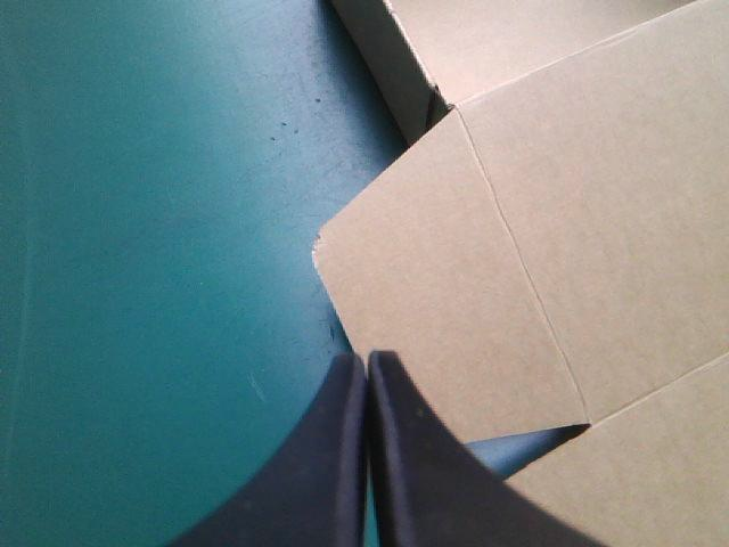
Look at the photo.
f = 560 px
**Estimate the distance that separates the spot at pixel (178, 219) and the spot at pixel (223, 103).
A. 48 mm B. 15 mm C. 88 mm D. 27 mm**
C.

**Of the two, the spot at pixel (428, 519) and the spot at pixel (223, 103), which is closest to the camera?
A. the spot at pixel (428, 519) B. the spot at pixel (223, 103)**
A.

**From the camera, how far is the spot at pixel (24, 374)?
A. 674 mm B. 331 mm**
B.

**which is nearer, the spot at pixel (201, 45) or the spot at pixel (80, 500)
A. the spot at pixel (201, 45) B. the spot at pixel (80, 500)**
B.

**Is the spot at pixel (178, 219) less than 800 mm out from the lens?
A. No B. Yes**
B.

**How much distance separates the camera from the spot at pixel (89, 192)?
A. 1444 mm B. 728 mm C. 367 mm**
C.

